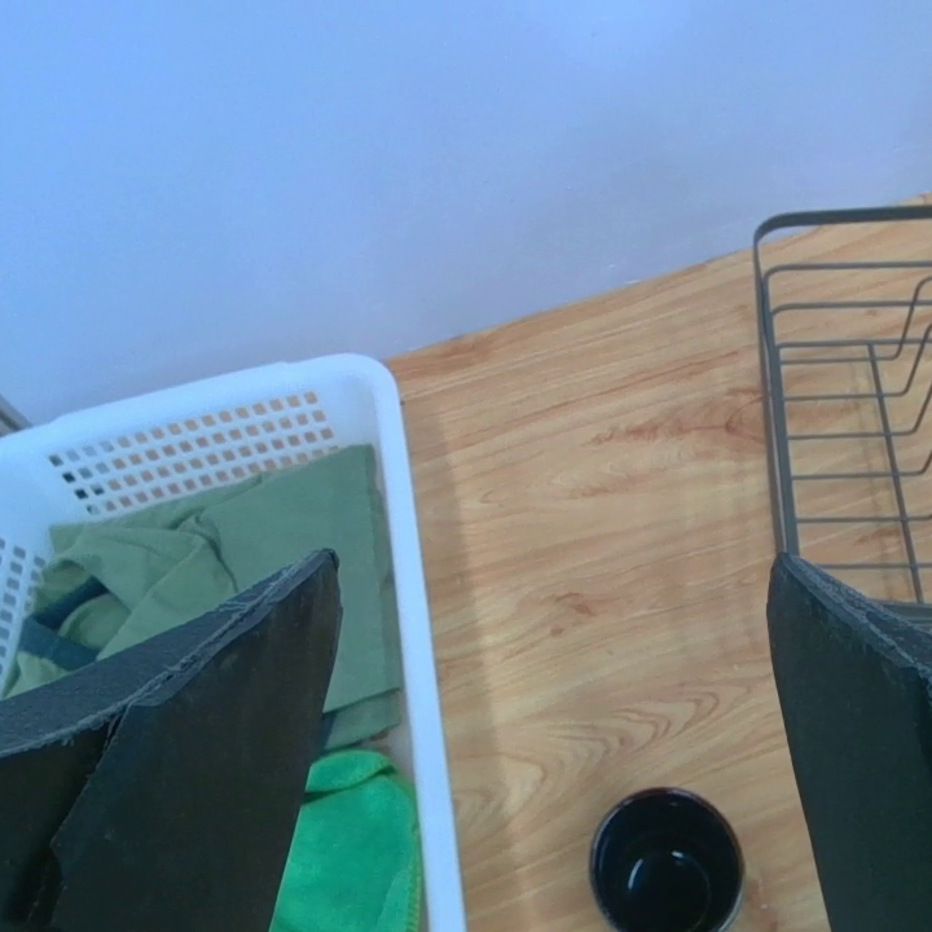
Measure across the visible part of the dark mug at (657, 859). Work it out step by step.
True size ~ 6.3 cm
Opposite edges: (589, 859), (742, 859)
Size in pixels = 742 - 589 = 153 px
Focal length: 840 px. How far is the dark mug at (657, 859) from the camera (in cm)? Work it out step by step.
Depth = focal length * true size / size in pixels = 840 * 6.3 / 153 = 34.6 cm
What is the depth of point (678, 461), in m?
0.55
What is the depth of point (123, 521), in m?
0.52
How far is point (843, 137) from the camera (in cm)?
59.0
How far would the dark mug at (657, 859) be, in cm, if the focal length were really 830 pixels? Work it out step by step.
Depth = focal length * true size / size in pixels = 830 * 6.3 / 153 = 34.2 cm
